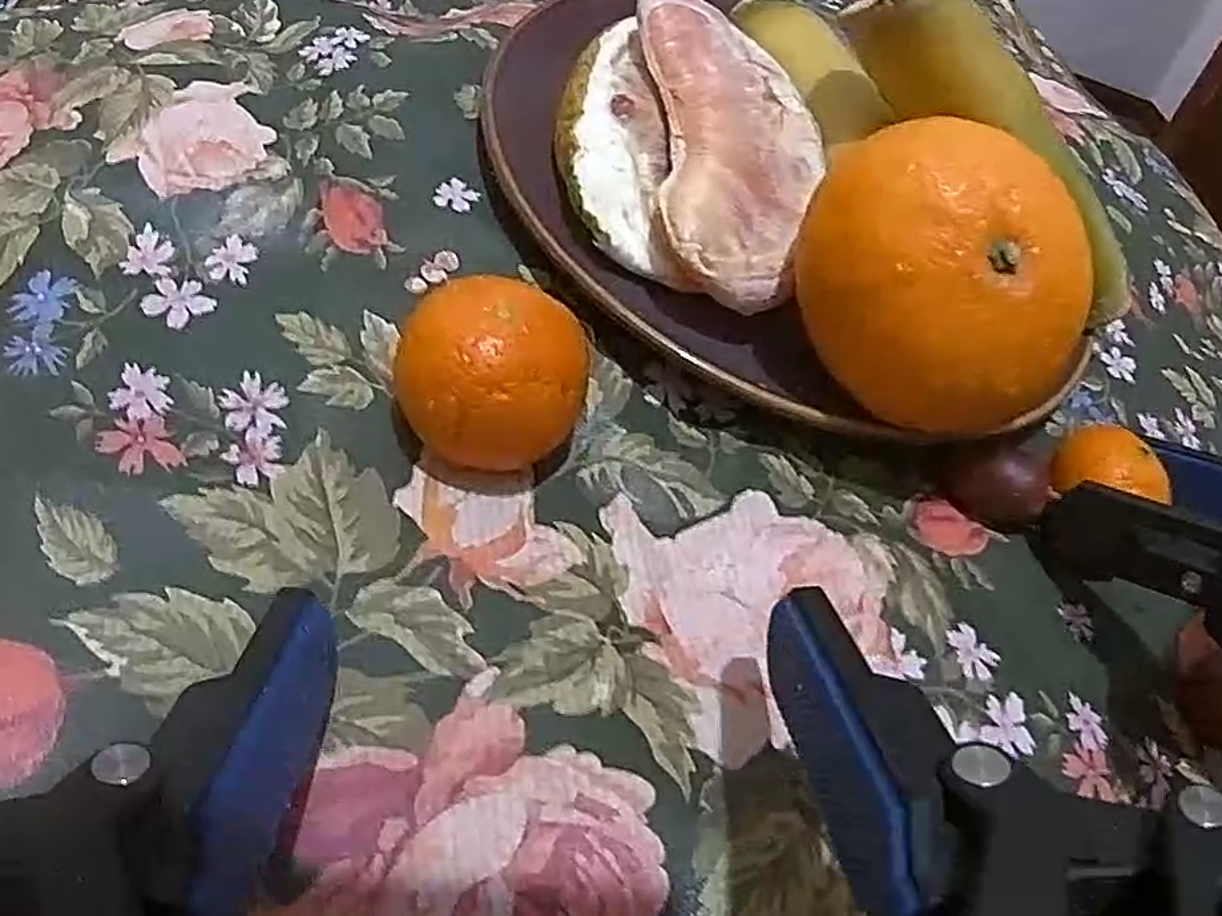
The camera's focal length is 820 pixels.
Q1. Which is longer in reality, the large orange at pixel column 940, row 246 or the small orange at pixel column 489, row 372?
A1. The large orange.

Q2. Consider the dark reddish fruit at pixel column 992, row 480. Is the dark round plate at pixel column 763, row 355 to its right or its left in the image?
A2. Left.

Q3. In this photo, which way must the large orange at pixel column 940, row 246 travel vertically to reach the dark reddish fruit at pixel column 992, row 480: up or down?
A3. Down.

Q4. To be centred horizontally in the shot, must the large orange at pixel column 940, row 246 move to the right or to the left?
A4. Left.

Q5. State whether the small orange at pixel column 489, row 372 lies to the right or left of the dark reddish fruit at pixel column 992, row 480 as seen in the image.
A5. Left.

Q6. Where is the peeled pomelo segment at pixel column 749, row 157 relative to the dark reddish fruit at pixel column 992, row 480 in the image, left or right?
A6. Left.

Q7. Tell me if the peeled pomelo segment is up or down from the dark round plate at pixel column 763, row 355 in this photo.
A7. Up.

